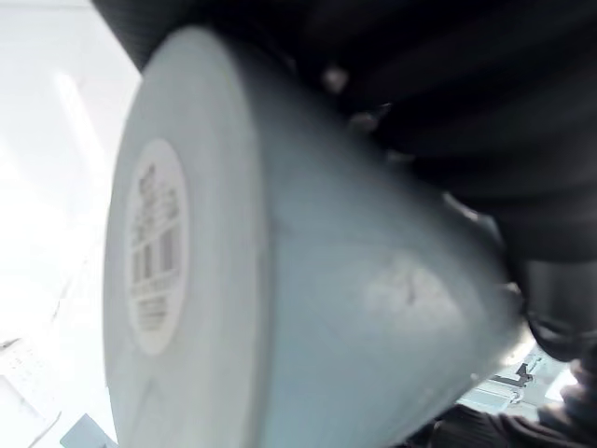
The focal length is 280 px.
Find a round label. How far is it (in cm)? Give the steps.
Position in the image: (156, 251)
Edges: (157, 140), (157, 353)
Size in the image = 353 − 140 = 213 px
Actual size ≈ 5.0 cm
Depth = focal length × actual size / size in the image = 280 × 5.0 / 213 = 6.6 cm
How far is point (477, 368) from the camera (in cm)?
7.5
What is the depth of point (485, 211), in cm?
6.4
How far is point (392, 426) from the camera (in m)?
0.06
